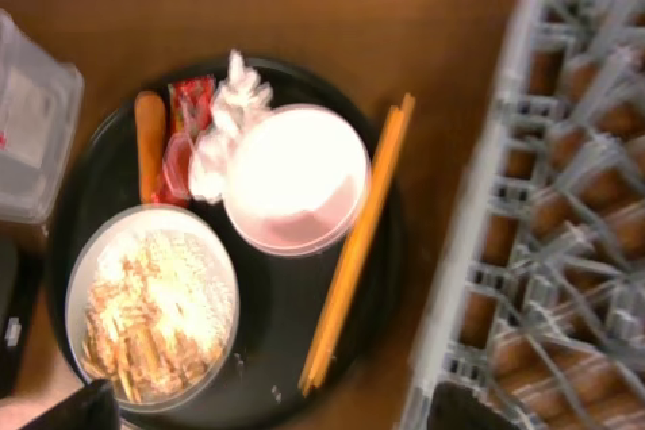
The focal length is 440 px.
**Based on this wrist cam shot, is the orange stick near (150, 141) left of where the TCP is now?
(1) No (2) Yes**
2

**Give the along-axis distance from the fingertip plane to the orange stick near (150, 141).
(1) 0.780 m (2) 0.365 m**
2

